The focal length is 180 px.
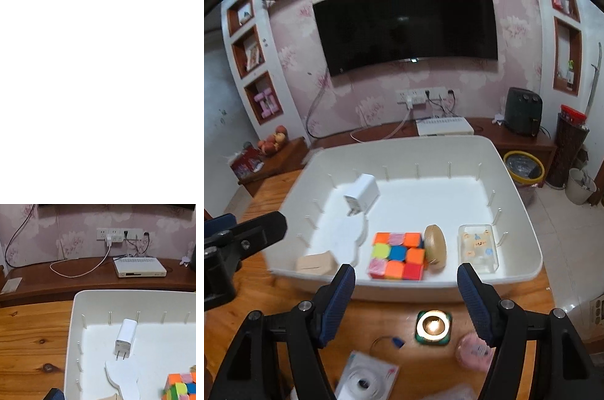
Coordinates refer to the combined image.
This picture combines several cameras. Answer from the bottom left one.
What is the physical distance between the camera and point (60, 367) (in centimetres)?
28.6

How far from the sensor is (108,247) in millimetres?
1192

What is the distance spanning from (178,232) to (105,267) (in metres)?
0.61

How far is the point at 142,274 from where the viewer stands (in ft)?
3.41

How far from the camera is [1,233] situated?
1.09 m

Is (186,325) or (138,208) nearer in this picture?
(186,325)

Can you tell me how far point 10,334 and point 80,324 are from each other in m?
0.17

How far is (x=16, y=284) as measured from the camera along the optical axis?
107.7 centimetres

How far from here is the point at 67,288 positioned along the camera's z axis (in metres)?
1.00

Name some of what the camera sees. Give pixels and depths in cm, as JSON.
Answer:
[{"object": "colour cube", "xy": [182, 394], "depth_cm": 18.4}, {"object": "white charger", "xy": [126, 336], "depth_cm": 28.3}]

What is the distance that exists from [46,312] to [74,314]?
15.4cm

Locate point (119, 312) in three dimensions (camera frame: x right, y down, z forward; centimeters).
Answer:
(4.1, 2.1, 34.5)

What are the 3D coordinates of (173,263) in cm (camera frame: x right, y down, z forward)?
(54.6, -30.9, 123.2)

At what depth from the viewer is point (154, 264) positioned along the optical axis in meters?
1.11

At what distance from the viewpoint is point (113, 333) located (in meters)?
0.34

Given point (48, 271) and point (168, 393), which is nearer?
point (168, 393)

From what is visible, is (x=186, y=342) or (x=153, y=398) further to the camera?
(x=186, y=342)

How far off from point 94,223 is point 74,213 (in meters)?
0.16
